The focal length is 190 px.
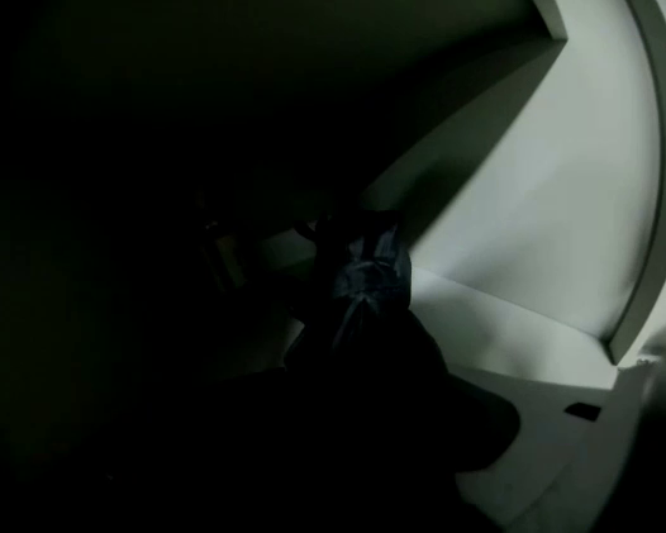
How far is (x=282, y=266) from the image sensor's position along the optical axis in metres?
0.34

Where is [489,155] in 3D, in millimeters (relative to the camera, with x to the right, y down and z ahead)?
(112, -83, 100)

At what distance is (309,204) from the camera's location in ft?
1.08

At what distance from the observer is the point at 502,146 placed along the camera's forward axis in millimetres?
88

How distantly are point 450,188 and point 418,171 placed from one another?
0.04 meters

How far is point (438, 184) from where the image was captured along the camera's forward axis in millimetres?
153

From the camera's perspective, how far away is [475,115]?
93 millimetres

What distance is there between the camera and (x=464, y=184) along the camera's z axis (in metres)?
0.13

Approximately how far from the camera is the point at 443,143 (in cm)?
12.9

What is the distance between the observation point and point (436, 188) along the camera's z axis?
15.7cm

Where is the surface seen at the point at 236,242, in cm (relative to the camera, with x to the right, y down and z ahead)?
(-14.2, -3.4, 26.8)

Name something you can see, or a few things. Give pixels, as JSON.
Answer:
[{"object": "pale locker floor", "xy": [532, 341]}, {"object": "folded dark umbrella", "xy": [367, 282]}]
